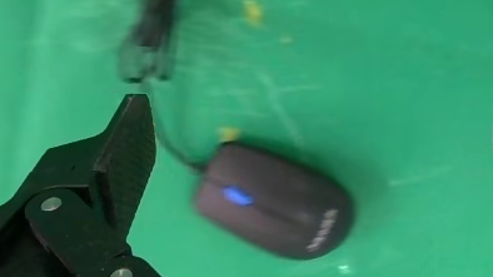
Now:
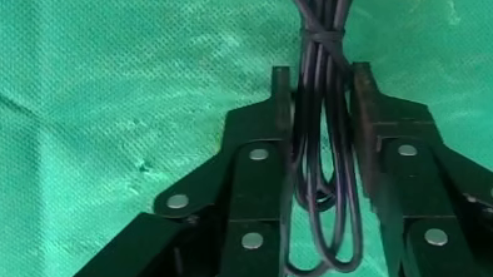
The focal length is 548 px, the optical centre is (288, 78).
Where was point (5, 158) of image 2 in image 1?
out of view
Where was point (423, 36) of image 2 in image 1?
out of view
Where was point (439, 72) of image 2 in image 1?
out of view
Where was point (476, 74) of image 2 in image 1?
out of view
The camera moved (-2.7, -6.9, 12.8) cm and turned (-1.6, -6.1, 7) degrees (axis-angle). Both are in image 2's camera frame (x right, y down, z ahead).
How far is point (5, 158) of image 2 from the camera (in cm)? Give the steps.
Match in image 1: out of view, so can't triangulate
Estimated depth ~ 16.4 cm
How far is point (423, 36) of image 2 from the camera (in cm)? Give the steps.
Match in image 1: out of view, so can't triangulate
Estimated depth ~ 18.2 cm
